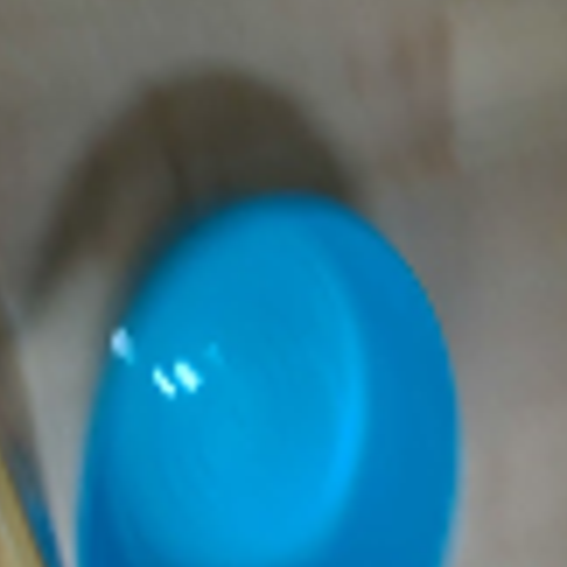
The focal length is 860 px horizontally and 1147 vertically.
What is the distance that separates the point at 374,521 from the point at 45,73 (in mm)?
134

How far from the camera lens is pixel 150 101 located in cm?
22.0

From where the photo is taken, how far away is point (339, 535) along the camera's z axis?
10.22 inches

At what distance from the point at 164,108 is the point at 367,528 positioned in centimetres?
11.1

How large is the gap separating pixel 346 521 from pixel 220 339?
59 millimetres

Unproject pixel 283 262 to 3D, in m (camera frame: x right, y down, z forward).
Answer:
(0.000, -0.004, 0.240)

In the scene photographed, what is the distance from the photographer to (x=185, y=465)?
24.3 cm

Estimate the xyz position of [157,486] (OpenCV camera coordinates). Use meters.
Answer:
(-0.035, 0.042, 0.240)

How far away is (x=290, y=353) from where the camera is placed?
0.25 m

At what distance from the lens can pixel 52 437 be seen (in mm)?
231

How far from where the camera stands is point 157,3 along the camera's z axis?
21.5 centimetres

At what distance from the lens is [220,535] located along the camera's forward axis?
251mm

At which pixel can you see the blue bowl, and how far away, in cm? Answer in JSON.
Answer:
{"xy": [276, 479], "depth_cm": 25.5}

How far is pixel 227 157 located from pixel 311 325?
4.5cm

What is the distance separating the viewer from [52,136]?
21.3cm
